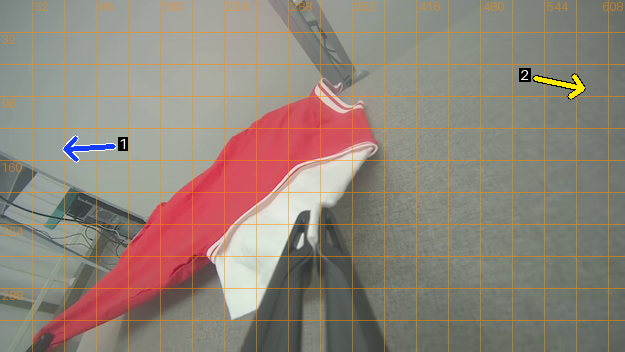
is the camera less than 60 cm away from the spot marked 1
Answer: No
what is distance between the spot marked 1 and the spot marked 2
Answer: 111.4 cm
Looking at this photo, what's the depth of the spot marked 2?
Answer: 14.4 cm
